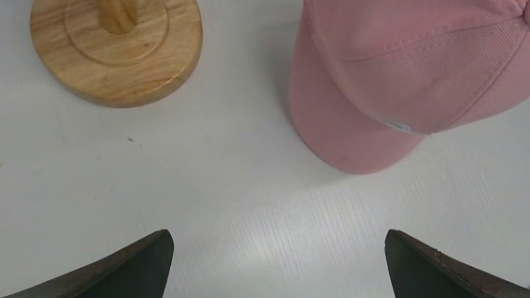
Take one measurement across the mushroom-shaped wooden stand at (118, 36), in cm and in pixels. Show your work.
Physical size ≈ 15.2 cm
Endpoints: (31, 36), (202, 36)
Size in the image = 202 − 31 = 171 px
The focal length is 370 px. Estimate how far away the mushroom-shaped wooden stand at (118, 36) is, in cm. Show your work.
Distance from the camera = focal length × physical size / size in the image = 370 × 15.2 / 171 = 32.9 cm
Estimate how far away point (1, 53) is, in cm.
34.2
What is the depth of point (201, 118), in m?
0.360
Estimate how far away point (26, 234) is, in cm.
32.0
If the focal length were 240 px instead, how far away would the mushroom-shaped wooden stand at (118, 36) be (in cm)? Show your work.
Distance from the camera = focal length × physical size / size in the image = 240 × 15.2 / 171 = 21.3 cm
